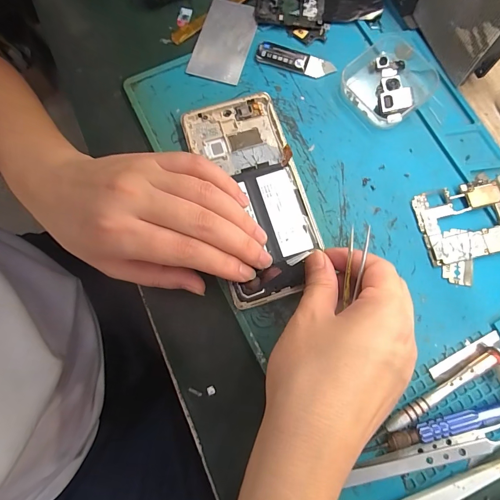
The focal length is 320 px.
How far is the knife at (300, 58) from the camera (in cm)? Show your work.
Edges: (256, 48), (335, 71)
True span across the view: about 7.0 cm
Span in pixels = sqrt((335 - 256)^2 + (71 - 48)^2) = 82 px
Depth = focal length * true span / span in pixels = 320 * 7.0 / 82 = 27.3 cm
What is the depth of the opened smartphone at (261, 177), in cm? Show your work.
Edges: (227, 102), (285, 297)
True span across the view: about 15.5 cm
Span in pixels = sqrt((285 - 227)^2 + (297 - 102)^2) = 203 px
Depth = focal length * true span / span in pixels = 320 * 15.5 / 203 = 24.4 cm
